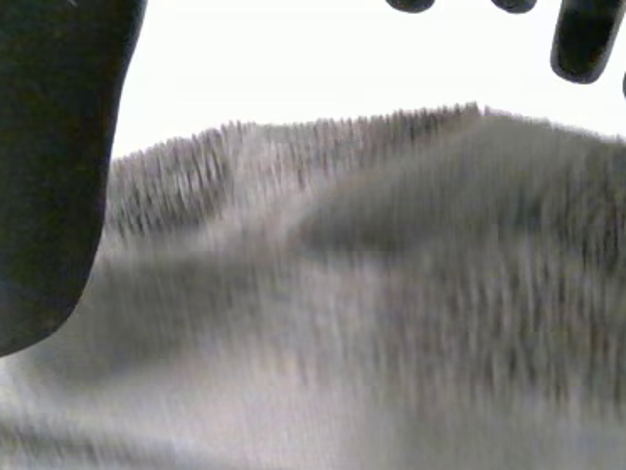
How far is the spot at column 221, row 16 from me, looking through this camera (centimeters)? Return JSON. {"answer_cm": 53}
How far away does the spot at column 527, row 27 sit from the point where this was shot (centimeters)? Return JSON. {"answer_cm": 49}
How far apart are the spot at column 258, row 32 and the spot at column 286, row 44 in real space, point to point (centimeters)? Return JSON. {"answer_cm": 3}
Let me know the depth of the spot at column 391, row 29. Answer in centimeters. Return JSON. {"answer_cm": 50}
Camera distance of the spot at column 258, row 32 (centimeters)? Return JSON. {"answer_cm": 50}
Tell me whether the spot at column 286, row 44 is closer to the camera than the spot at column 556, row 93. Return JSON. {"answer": false}
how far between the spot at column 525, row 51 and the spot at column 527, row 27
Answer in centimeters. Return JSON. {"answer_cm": 5}
